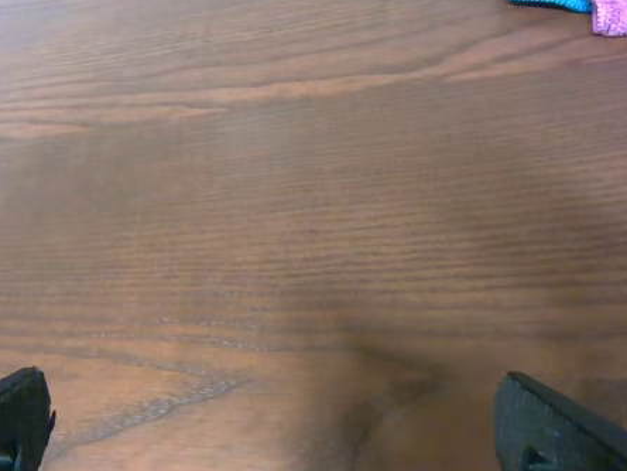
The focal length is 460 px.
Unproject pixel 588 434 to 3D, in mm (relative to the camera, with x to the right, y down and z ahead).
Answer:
(41, 30, 72)

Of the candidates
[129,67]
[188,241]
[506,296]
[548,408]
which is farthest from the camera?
[129,67]

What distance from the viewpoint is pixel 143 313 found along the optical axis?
0.752 ft

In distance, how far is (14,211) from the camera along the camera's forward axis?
0.936ft

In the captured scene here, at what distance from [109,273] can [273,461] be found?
0.136 m

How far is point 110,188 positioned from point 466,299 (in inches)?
8.59

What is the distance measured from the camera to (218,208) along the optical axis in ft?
0.852

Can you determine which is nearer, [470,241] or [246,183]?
[470,241]

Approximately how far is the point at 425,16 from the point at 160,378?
28.8cm

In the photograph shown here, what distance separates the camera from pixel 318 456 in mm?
182

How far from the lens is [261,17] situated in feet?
1.182

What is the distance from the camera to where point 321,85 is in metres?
0.303

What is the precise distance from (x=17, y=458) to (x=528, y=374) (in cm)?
17.8

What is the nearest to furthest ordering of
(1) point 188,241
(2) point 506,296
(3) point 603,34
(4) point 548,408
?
1. (4) point 548,408
2. (2) point 506,296
3. (1) point 188,241
4. (3) point 603,34

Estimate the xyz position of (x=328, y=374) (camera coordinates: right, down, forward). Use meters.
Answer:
(0.006, 0.060, 0.200)

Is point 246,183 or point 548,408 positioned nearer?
point 548,408

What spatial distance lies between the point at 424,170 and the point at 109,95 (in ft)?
0.798

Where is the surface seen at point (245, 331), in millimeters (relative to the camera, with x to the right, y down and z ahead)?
(-33, 46, 216)

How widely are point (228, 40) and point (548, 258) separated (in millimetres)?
271

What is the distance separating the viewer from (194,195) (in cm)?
26.8

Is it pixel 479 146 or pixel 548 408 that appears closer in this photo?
pixel 548 408

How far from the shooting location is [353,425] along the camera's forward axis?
0.615 ft

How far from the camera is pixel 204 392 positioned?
0.664 ft
